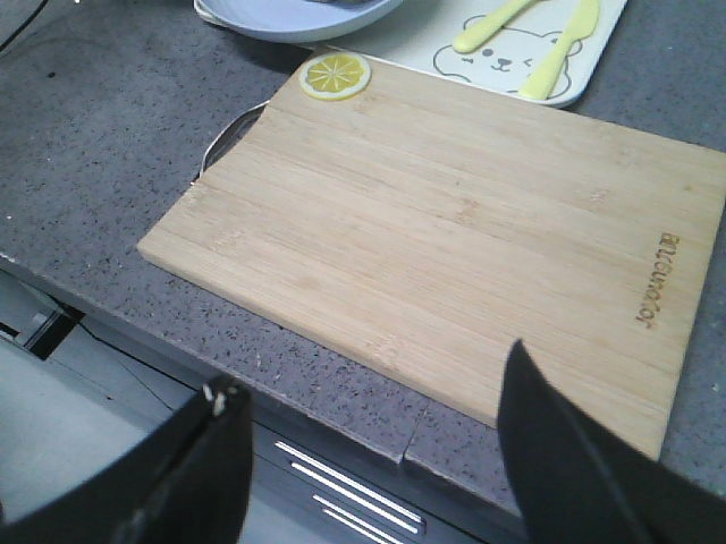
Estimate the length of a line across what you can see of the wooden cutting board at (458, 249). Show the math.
Physical size: about 32.6 cm
Endpoints: (199, 180), (695, 312)
Apparent size = sqrt((695 - 199)^2 + (312 - 180)^2) = 513 px
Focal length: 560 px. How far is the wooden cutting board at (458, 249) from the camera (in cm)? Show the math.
Distance from the camera = focal length * physical size / apparent size = 560 * 32.6 / 513 = 35.6 cm
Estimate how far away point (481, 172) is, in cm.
38.6
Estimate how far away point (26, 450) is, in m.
1.196
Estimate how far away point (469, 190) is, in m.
0.378
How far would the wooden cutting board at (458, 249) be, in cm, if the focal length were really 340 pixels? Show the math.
Distance from the camera = focal length * physical size / apparent size = 340 * 32.6 / 513 = 21.6 cm
